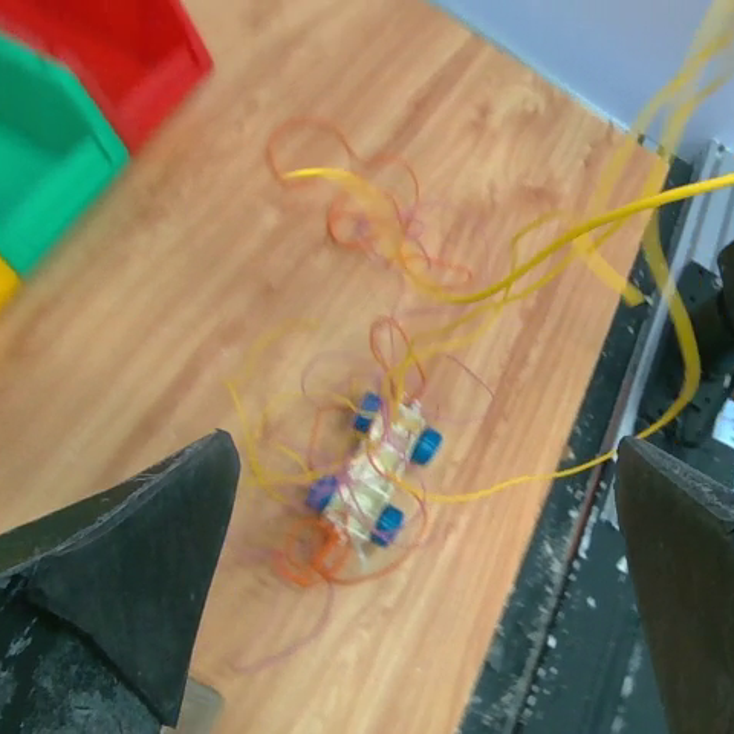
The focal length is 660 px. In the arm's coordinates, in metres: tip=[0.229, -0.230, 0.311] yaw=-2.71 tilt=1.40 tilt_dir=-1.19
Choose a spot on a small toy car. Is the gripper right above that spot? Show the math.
Small toy car: at (352, 496)
Going straight down, the gripper lands at: (286, 627)
Offset right in the image ≈ 0.032 m
Offset up in the image ≈ 0.078 m
Image right, in the arm's axes = (cos(yaw), sin(yaw)) = (cos(-2.71), sin(-2.71)) = (-0.908, -0.418)
Image up, in the arm's axes = (-sin(yaw), cos(yaw)) = (0.418, -0.908)
Move = offset right × image right + offset up × image up = 0.032 × (-0.908, -0.418) + 0.078 × (0.418, -0.908) = (0.004, -0.084) m
New position = tip + move = (0.229, -0.230) + (0.004, -0.084) = (0.233, -0.314) m
Length of the move = √(0.004² + (-0.084)²) = 0.084 m
Lined up (within 0.02 m)? 0.084 ≥ 0.02, so no
